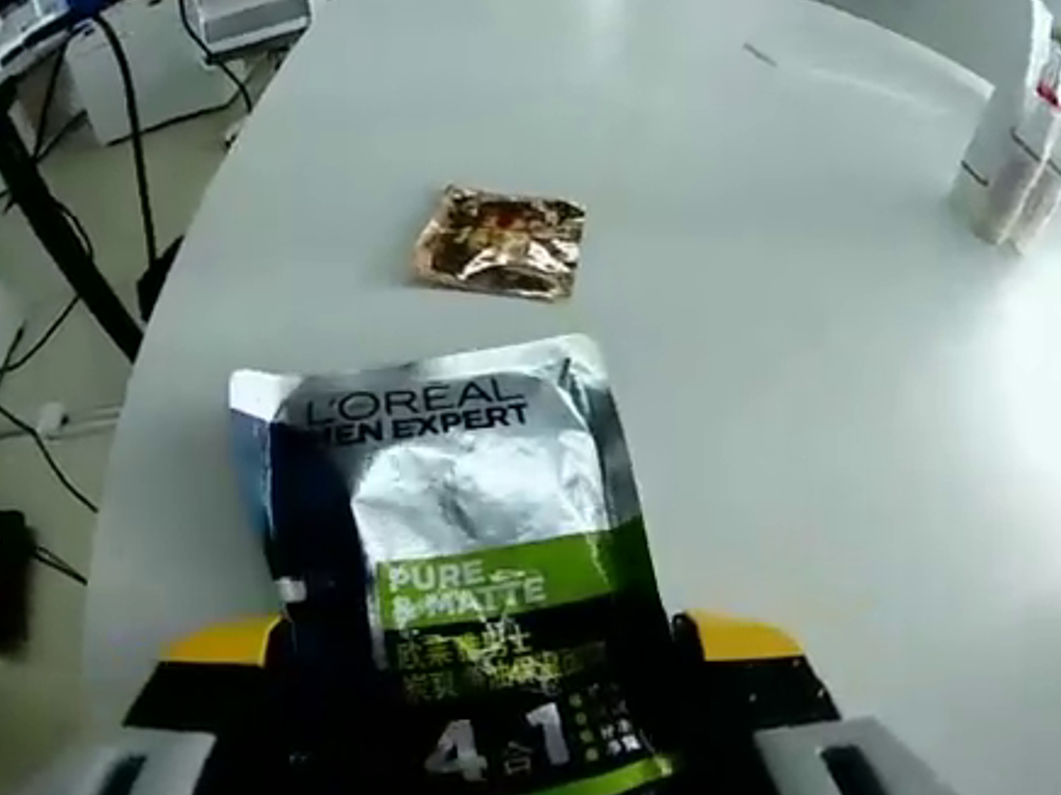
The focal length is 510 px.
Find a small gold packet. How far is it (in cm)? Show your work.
Location: (507, 239)
Edge pixels: (419, 234), (581, 252)
Size in pixels = sqrt((581 - 419)**2 + (252 - 234)**2) = 163 px
Actual size ~ 6.5 cm
Depth = focal length * actual size / size in pixels = 510 * 6.5 / 163 = 20.3 cm
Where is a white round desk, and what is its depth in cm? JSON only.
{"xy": [867, 414], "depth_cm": 15.2}
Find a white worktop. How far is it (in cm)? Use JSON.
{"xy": [867, 365], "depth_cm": 16.4}
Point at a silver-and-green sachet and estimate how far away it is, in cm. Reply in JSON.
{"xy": [458, 582], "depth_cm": 12.3}
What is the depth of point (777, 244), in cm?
20.3
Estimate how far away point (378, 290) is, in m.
0.19
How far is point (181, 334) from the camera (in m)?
0.18
